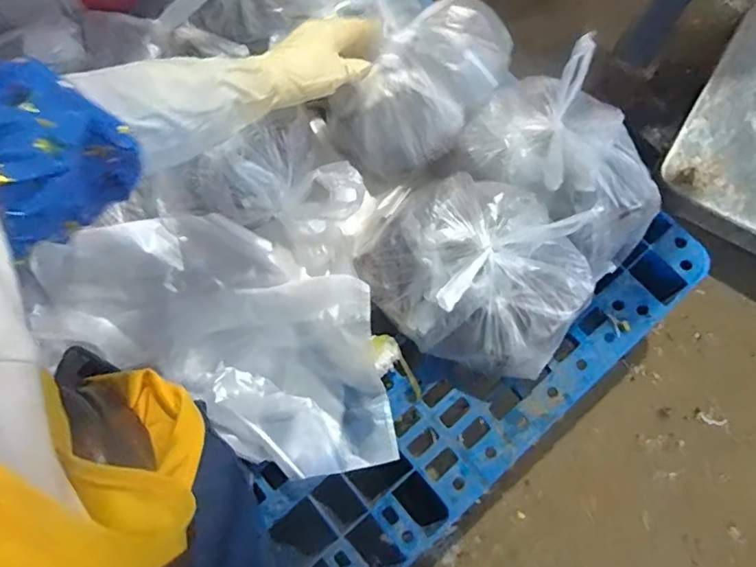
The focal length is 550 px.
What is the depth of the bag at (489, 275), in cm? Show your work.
Edge pixels: (377, 233), (589, 302)
Real size: about 22.7 cm
Size in pixels = sqrt((589 - 377)^2 + (302 - 233)^2) = 223 px
Distance from the camera = focal length * real size / size in pixels = 550 * 22.7 / 223 = 56.0 cm
